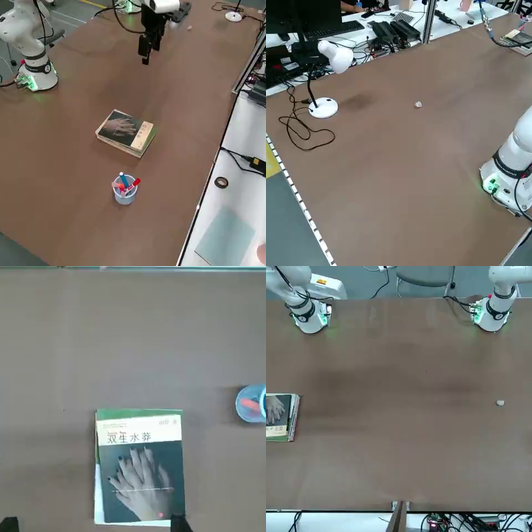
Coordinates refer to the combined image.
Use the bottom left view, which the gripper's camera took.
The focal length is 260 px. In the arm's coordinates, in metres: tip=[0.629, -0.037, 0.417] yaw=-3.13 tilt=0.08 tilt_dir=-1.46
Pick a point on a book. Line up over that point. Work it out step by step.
Book: at (142, 472)
Where the gripper would land: (109, 447)
Gap right in the picture ≈ 0.065 m
Gap up in the picture ≈ -0.050 m
Picture right, in the arm's axes = (cos(yaw), sin(yaw)) = (cos(-3.13), sin(-3.13)) = (-1.000, -0.012)
Picture up, in the arm's axes = (-sin(yaw), cos(yaw)) = (0.012, -1.000)
Move = gap right × picture right + gap up × picture up = 0.065 × (-1.000, -0.012) + (-0.050) × (0.012, -1.000) = (-0.066, 0.049) m
New position = tip + move = (0.629, -0.037) + (-0.066, 0.049) = (0.563, 0.012) m
Length of the move = √((-0.066)² + 0.049²) = 0.082 m
Lined up already (within 0.02 m)? 0.082 ≥ 0.02, so no
